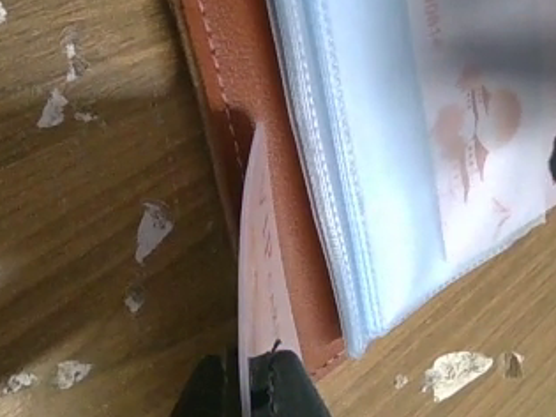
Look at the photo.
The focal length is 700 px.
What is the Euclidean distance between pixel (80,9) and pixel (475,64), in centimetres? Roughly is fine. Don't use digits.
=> eight centimetres
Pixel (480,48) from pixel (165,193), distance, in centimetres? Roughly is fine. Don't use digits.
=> seven centimetres
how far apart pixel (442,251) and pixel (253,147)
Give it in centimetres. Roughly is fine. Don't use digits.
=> five centimetres
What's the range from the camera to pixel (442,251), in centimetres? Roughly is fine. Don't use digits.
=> fourteen centimetres
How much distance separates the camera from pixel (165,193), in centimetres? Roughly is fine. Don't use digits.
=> eleven centimetres
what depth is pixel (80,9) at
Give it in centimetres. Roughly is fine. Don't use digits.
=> nine centimetres
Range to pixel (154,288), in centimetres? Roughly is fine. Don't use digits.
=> eleven centimetres
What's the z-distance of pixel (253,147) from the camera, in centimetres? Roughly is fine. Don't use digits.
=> eleven centimetres
